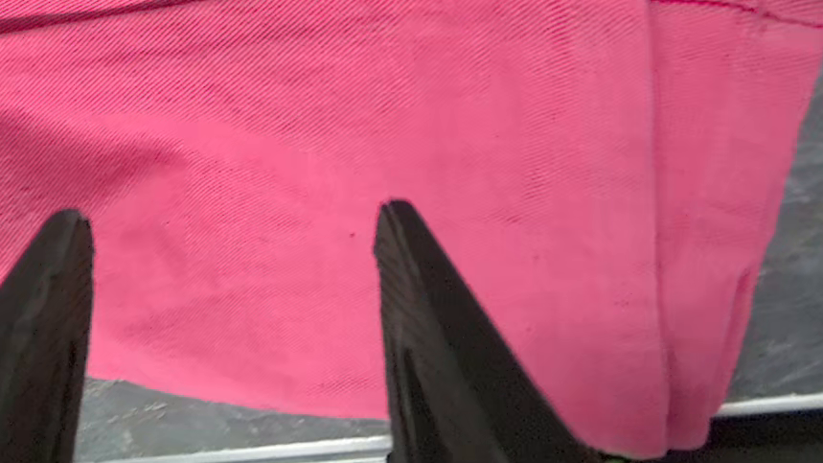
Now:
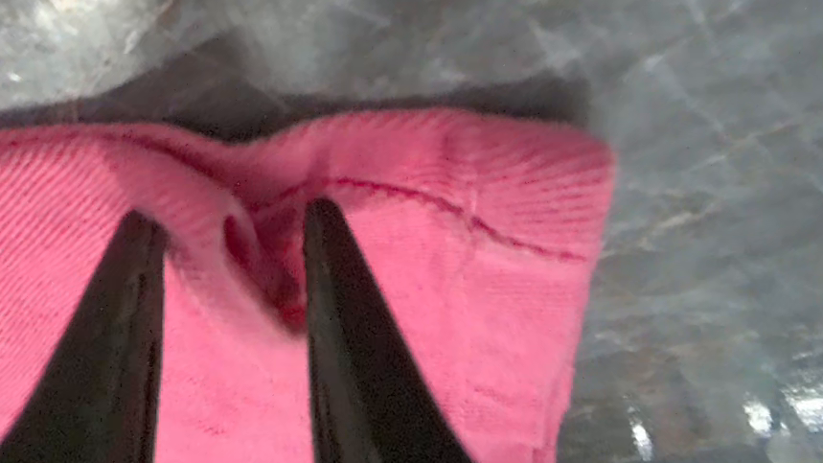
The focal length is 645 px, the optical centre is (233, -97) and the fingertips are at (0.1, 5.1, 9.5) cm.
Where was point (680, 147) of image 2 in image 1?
out of view
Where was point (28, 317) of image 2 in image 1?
[445, 75]
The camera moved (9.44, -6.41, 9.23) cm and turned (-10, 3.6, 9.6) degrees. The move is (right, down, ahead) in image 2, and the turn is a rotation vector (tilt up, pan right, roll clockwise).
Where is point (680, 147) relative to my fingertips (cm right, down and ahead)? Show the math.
In image 1: out of view, so can't triangulate
Depth ≈ 9.1 cm
Right of the camera ≈ 6.4 cm
Down from the camera ≈ 3.2 cm
Offset = (right, down, depth) - fingertips = (6.4, 3.2, 9.1) - (0.1, 5.1, 9.5) = (6.3, -1.9, -0.4) cm
Between the fingers? no
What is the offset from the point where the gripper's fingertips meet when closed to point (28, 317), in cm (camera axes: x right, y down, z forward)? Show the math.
In image 1: (445, 75)
Lens distortion: small
Corrected for the turn = (445, 75) rotated by (10, -3.6, -9.6) degrees = (412, -75)
Parallax in y = -75 - 317 = -392 px
Pixels from centre = -75 - (-97) = 22 px
Depth = (focal length * move down - pixels from centre * move ahead) / parallax = (645 * (-6.41) - 22 * 9.23) / (-392) = (-4134.45 - 203.06) / (-392) = -4337.51 / (-392) = 11.1 cm
Right of the camera ≈ -3.5 cm
Down from the camera ≈ 6.7 cm
Offset = (right, down, depth) - fingertips = (-3.5, 6.7, 11.1) - (0.1, 5.1, 9.5) = (-3.6, 1.6, 1.6) cm
Between the fingers? no
